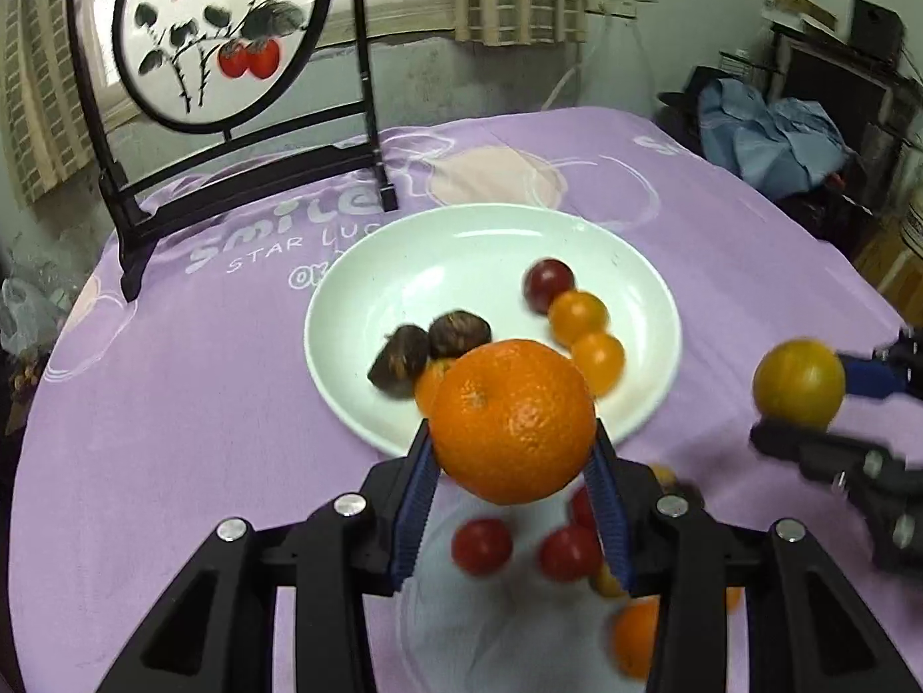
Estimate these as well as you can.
[INFO] the big orange at (511, 425) width (real): 42 mm.
[INFO] the dark fruit at (548, 278)/the white plate closer to camera: The dark fruit.
[INFO] the big orange at (511, 425) observed depth: 92 mm.
[INFO] spatial distance the red tomato at (481, 546) to the dark fruit at (548, 278): 178 mm.
